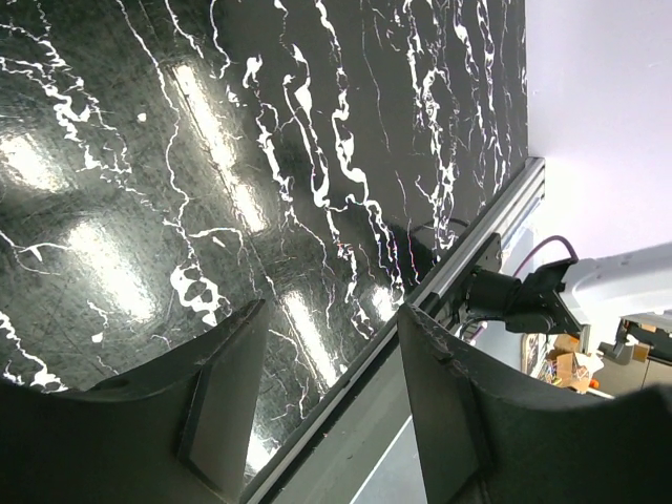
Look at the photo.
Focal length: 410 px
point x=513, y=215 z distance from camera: 67.0 cm.
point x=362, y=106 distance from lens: 35.1 cm.
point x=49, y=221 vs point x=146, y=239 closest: Point x=49, y=221.
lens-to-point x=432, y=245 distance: 49.1 cm.
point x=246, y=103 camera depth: 26.8 cm.
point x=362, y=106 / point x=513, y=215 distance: 42.2 cm.
